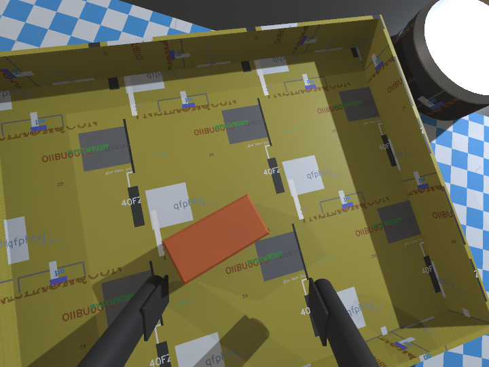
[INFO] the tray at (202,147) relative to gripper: 1 inch left, 3 inches up and 1 inch forward
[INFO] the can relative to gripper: 5 inches right, 5 inches up and 2 inches forward
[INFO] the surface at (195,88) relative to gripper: 1 inch left, 5 inches up and 2 inches forward
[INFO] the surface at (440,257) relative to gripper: 5 inches right, 0 inches up and 1 inch forward
